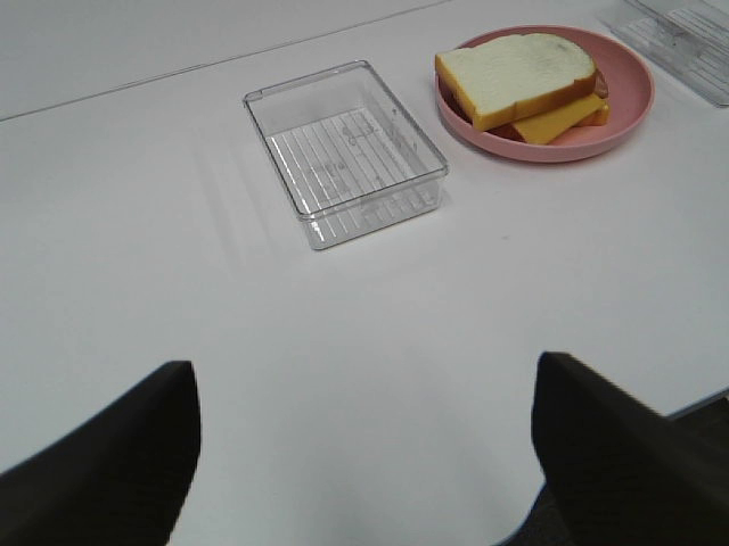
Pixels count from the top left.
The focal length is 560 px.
Which side of the photo is the cheese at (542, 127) not on, left or right?
Left.
If this photo were flipped top-to-bottom, on which side would the plate at (627, 74) appear, right or left?
Right.
